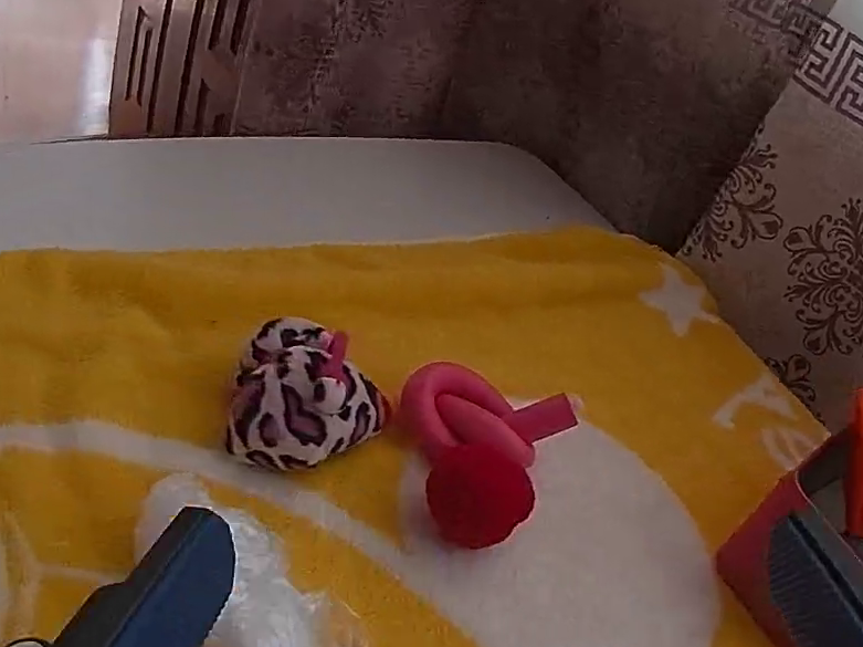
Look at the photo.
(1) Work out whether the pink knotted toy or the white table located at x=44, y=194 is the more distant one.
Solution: The white table
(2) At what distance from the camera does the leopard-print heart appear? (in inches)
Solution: 9 inches
